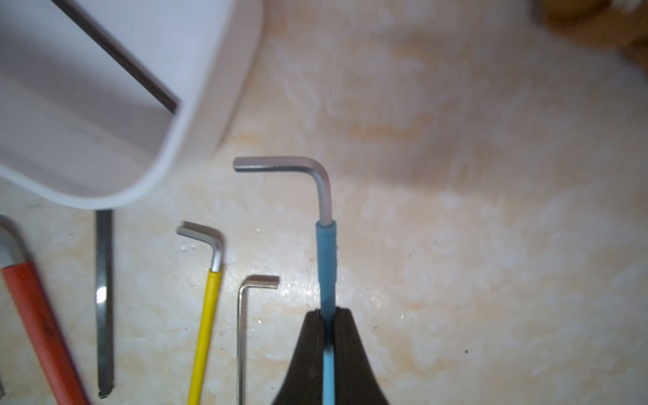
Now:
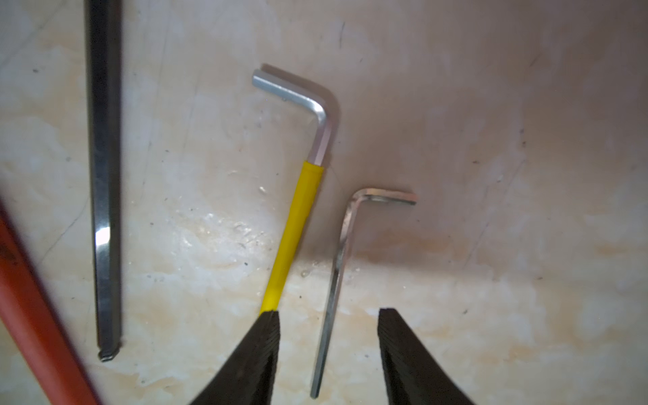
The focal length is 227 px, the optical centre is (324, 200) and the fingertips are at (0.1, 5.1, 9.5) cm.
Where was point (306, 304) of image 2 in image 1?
[226, 353]
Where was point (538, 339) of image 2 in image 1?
[389, 370]
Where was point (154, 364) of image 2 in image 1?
[134, 399]
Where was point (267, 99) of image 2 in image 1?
[187, 238]
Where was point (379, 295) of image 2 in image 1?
[272, 345]
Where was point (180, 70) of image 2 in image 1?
[142, 227]
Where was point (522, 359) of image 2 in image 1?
[384, 386]
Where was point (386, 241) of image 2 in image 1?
[269, 309]
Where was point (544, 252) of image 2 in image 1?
[372, 310]
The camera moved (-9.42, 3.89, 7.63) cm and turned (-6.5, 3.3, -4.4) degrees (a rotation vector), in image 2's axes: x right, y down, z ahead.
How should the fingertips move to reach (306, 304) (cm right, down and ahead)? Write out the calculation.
Same point in image 1: (226, 353)
Lens distortion: small
Without the rotation = (226, 353) rotated by (6.5, -3.3, 4.4) degrees = (207, 314)
Parallax in x = 207 − 306 = -99 px
Pixels from centre = 207 − 324 = -117 px
Depth = (focal length × move right − pixels from centre × move ahead) ÷ parallax = (227 × (-9.42) − (-117) × 7.63) ÷ (-99) = (-2138.34 − (-892.71)) ÷ (-99) = -1245.63 ÷ (-99) = 12.6 cm
Right of the camera ≈ -1.0 cm
Down from the camera ≈ 5.4 cm
From the fingertips = (right, down, depth) − fingertips = (-1.0, 5.4, 12.6) − (0.1, 5.1, 9.5) = (-1.1, 0.3, 3.1) cm
Would closing now pinch that exact spot? no
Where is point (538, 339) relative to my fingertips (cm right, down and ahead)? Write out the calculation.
Same point in image 1: (389, 370)
Lens distortion: small
Without the rotation = (389, 370) rotated by (6.5, -3.3, 4.4) degrees = (360, 335)
Parallax in x = 360 − 538 = -178 px
Pixels from centre = 360 − 324 = 36 px
Depth = (focal length × move right − pixels from centre × move ahead) ÷ parallax = (227 × (-9.42) − 36 × 7.63) ÷ (-178) = (-2138.34 − 274.68) ÷ (-178) = -2413.02 ÷ (-178) = 13.6 cm
Right of the camera ≈ 12.8 cm
Down from the camera ≈ 7.8 cm
From the fingertips = (right, down, depth) − fingertips = (12.8, 7.8, 13.6) − (0.1, 5.1, 9.5) = (12.7, 2.7, 4.1) cm
Would closing now pinch that exact spot? no
